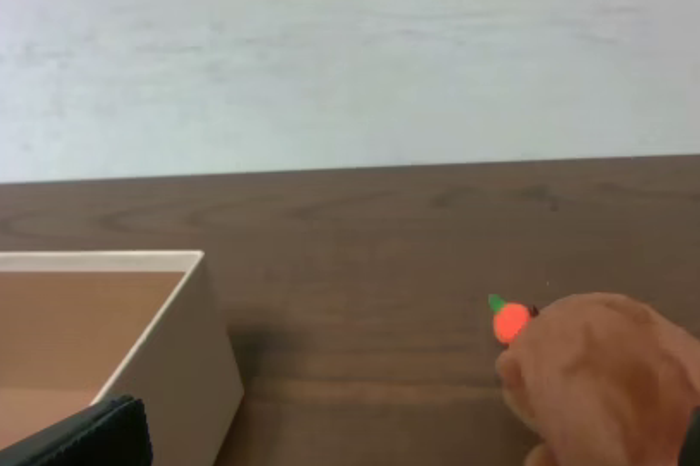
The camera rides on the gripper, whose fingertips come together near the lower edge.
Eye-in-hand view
| fingertip plane to the fuzzy brown plush seen at (607,374) | 118 mm |
| hand lateral shift for the fuzzy brown plush seen at (607,374) | 83 mm right |
